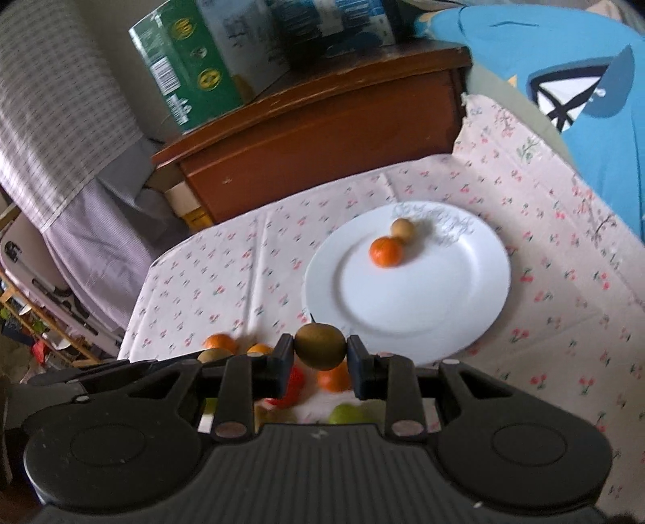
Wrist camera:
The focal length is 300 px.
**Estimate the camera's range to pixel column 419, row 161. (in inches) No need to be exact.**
Roughly 16 in.

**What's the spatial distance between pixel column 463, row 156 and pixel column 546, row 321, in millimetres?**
Just about 273 mm.

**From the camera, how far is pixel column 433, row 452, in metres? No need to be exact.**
Roughly 0.05 m.

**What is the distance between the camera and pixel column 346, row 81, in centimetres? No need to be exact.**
Estimated at 32 cm.

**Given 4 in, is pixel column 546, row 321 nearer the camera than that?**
no

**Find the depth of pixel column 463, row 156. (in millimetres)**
Somewhere near 372 mm.

